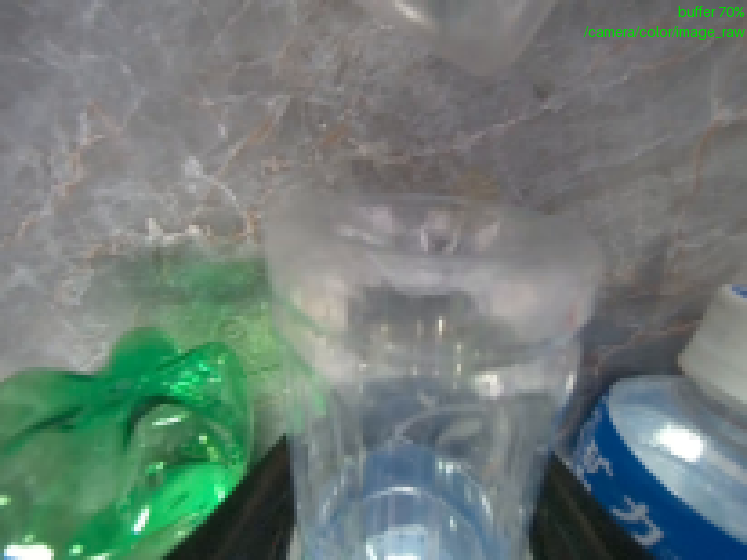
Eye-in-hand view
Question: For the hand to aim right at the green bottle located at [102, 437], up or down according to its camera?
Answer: Up.

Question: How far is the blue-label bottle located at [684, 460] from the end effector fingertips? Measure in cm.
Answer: 7.1 cm.

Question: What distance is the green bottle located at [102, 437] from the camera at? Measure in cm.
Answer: 7.6 cm.

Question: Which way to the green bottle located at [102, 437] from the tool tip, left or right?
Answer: Left.

